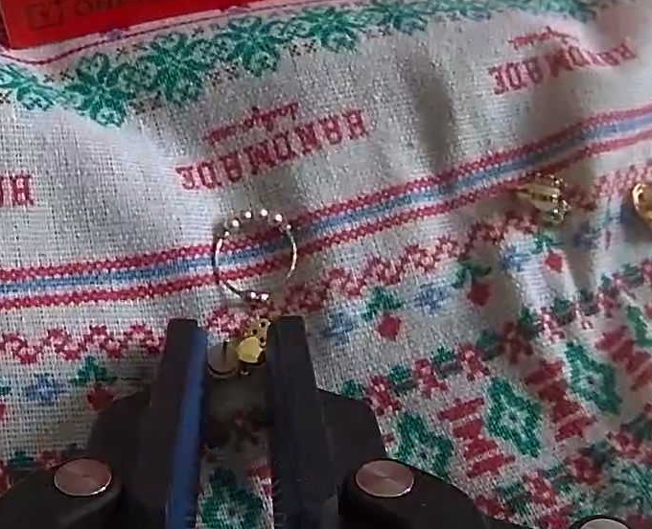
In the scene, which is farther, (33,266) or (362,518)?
(33,266)

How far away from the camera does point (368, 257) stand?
136 mm

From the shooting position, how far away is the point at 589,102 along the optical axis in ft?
0.496

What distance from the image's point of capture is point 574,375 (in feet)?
0.429

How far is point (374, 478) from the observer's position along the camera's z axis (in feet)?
0.270

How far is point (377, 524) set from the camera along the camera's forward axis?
0.256ft

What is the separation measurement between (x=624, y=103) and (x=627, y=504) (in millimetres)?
90

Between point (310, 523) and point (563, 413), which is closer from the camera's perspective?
point (310, 523)

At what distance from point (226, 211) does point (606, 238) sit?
0.081 metres

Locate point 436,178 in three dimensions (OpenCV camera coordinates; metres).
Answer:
(0.023, -0.017, 0.146)

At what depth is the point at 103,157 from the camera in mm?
132

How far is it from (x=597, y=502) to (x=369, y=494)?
60 millimetres

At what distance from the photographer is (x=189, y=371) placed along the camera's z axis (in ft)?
0.338

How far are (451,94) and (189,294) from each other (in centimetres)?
7.0

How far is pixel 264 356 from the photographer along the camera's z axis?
12.6 cm

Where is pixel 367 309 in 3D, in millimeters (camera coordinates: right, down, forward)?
(8, 8, 132)

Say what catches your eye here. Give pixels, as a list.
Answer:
- gold charm (252,348)

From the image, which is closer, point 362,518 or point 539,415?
point 362,518
